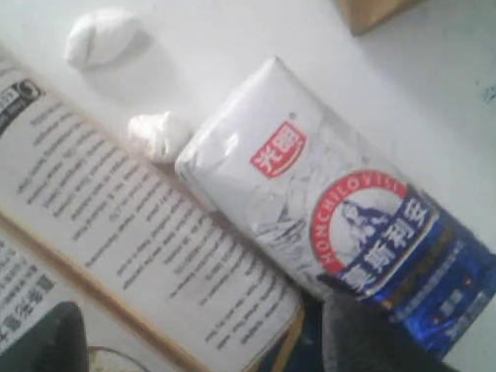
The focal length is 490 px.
**If the photo is revealed on screen with a downward wipe, which of the long packet near (305, 187) or the brown pouch shows up first?**
the brown pouch

**Scanning the photo from top to bottom, which of the brown pouch or the long packet near (305, 187) would you reach last?**
the long packet

**If the brown pouch slid a bit leftward in the camera's view, would the room between it and the gripper become larger or smaller?**
smaller

